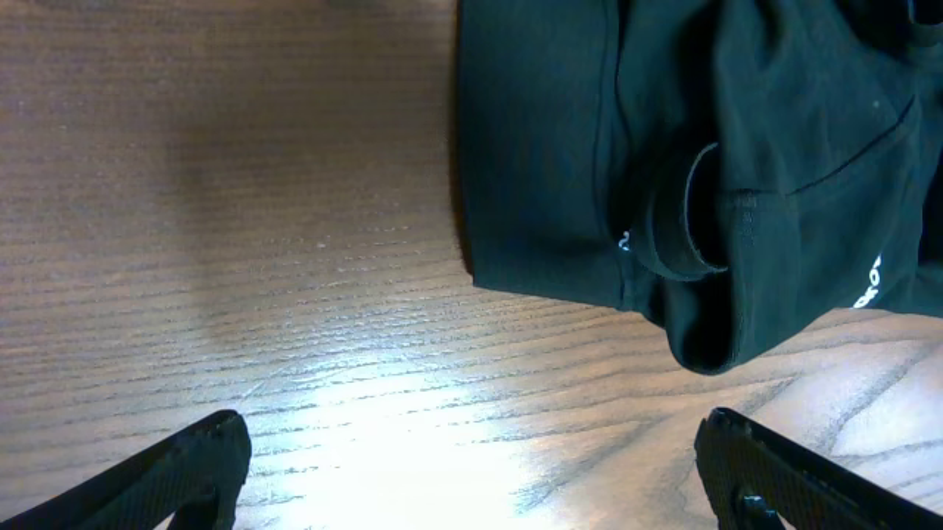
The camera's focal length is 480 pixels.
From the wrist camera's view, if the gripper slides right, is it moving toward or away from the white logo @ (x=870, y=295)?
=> toward
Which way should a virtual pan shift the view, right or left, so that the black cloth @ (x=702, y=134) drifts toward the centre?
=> right
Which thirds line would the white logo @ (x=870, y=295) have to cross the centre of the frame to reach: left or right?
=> left
